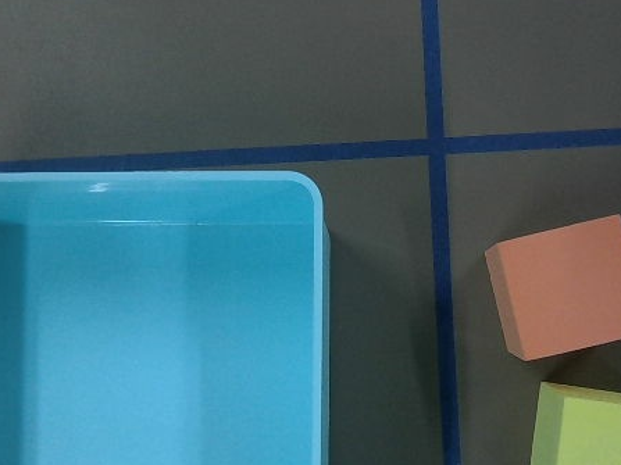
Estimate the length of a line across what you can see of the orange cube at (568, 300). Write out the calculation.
Actual size ≈ 6.2 cm
Endpoints: (551, 229), (580, 349)
Apparent size = √((580 - 551)² + (349 - 229)²) = 123 px
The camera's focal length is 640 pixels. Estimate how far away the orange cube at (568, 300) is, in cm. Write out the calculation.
Depth = focal length · actual size / apparent size = 640 · 6.2 / 123 = 32.3 cm
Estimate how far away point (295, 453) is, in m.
0.377
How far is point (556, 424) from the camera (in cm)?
33.0
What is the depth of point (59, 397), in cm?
38.2
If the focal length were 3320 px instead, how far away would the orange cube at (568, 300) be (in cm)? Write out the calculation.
Depth = focal length · actual size / apparent size = 3320 · 6.2 / 123 = 167.3 cm
